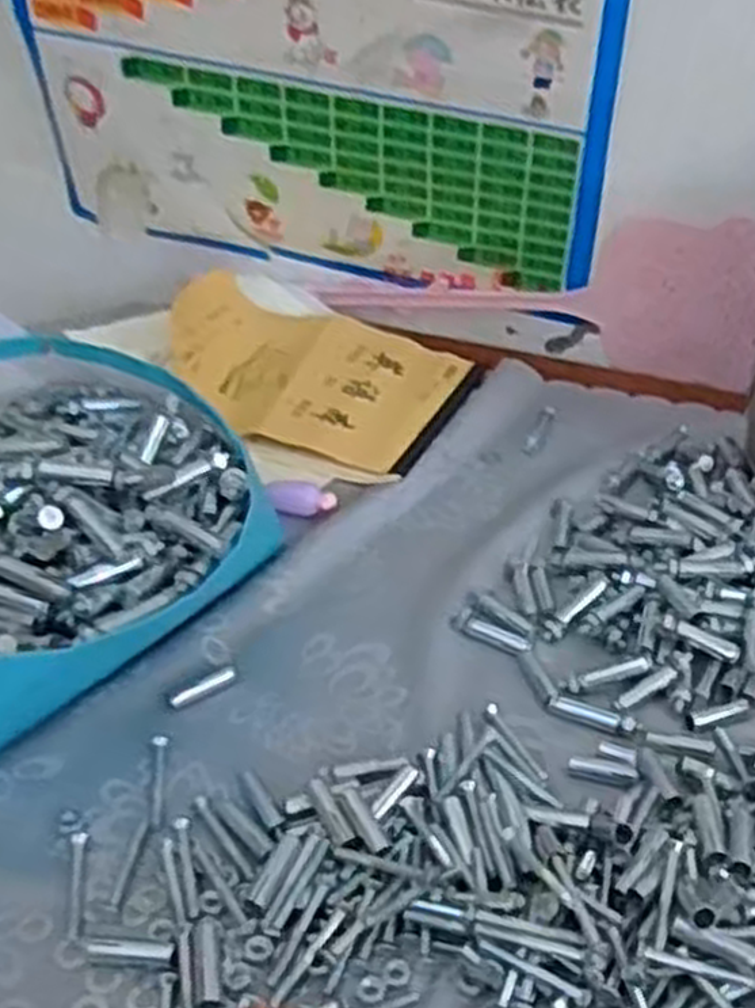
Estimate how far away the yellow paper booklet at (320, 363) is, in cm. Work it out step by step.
Endpoints: (169, 314), (446, 413)
Physical size ≈ 23.0 cm
Size in pixels = √((446 - 169)² + (413 - 314)²) = 294 px
Focal length ≈ 1090 px
Distance = focal length × physical size / size in pixels = 1090 × 23.0 / 294 = 85.3 cm
